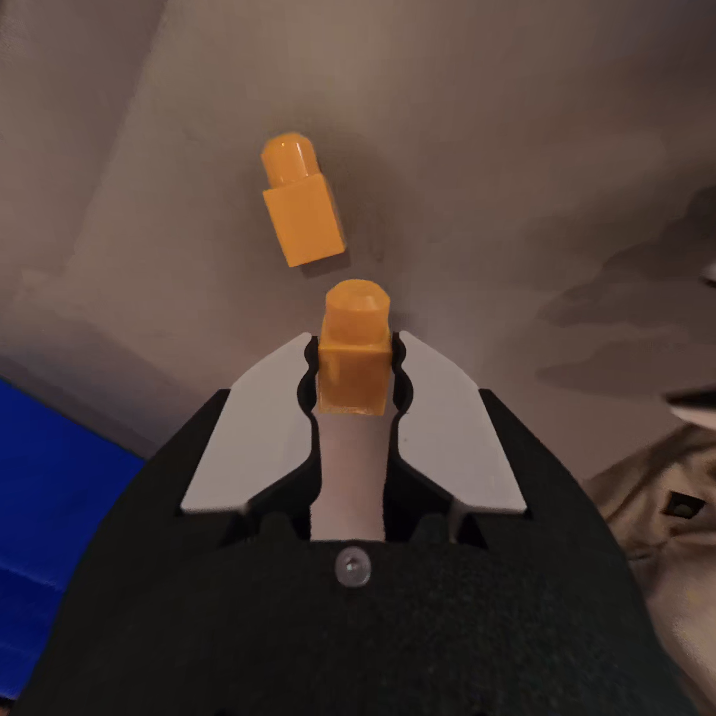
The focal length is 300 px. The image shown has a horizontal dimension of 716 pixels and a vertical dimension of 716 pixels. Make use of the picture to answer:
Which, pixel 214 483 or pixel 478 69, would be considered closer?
pixel 214 483

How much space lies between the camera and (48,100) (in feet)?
0.522

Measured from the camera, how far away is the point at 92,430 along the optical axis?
0.843 feet

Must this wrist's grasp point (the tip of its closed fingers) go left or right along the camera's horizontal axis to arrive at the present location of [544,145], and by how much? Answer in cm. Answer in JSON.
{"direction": "right", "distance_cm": 10.2}

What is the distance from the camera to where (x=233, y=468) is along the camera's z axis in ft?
0.227

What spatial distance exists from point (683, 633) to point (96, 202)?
26.80 inches

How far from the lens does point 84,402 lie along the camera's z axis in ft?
0.799

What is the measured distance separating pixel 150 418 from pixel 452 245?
26.8cm

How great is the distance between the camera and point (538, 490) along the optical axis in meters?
0.065

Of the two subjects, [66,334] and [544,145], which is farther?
[66,334]

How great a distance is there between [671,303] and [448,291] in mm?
146

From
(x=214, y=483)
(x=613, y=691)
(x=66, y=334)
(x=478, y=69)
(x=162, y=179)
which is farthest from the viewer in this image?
(x=66, y=334)

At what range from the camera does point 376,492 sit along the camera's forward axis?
28.0 centimetres

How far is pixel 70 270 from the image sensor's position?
0.648 ft

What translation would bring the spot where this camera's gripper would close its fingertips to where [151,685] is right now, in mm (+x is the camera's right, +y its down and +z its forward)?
(-25, 51, -105)

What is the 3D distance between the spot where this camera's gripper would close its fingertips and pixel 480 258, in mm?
104

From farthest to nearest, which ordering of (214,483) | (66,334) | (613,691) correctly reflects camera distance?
(66,334)
(214,483)
(613,691)

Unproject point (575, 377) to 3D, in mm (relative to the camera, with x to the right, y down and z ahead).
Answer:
(161, 15, 221)

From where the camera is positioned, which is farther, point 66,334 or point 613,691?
point 66,334

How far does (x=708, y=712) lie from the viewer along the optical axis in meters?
0.334

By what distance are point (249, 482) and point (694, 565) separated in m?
0.543

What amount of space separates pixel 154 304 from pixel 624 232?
0.302 meters

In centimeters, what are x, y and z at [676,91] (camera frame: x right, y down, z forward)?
(16.0, -13.4, 15.1)

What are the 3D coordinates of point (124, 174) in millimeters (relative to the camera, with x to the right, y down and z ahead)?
(-134, -106, 173)

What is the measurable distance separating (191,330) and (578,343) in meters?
0.273

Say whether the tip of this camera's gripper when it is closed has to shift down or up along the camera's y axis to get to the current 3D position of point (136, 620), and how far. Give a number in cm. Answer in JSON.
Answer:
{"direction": "down", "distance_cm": 4.7}

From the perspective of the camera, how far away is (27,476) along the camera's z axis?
0.663 ft
